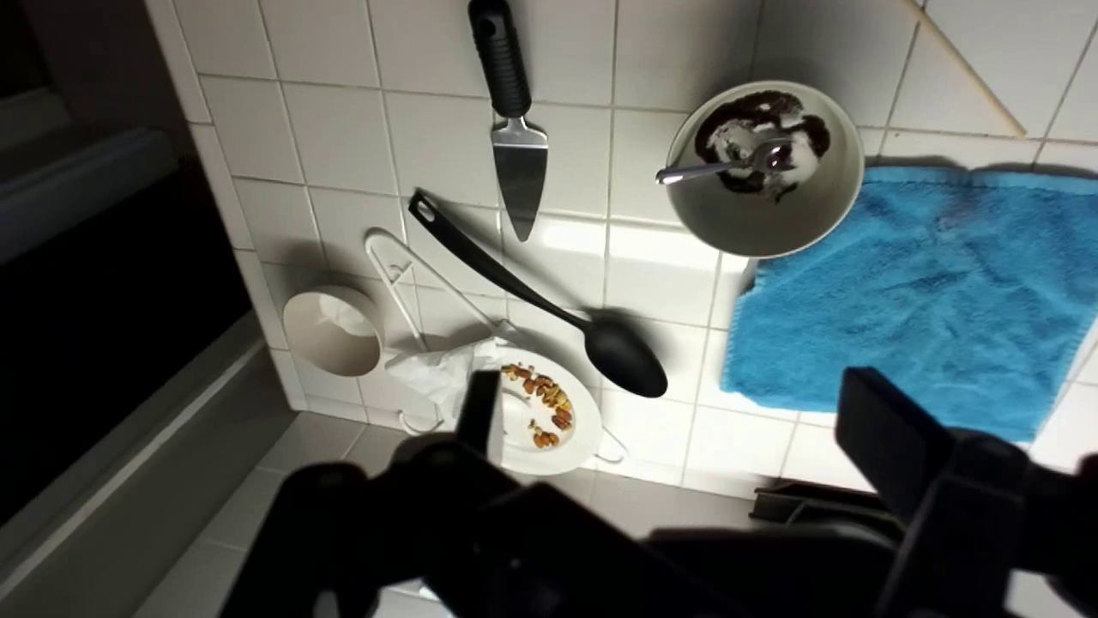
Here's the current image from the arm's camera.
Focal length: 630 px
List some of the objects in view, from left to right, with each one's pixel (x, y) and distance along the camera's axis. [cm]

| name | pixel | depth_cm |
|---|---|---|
| white bowl | [339, 330] | 76.2 |
| white plastic hanger | [375, 237] | 69.6 |
| white crumpled napkin | [443, 377] | 73.0 |
| white plate | [577, 444] | 76.3 |
| metal spoon | [613, 346] | 66.5 |
| white bowl | [745, 225] | 53.7 |
| metal spoon | [770, 156] | 52.2 |
| blue towel | [975, 294] | 54.8 |

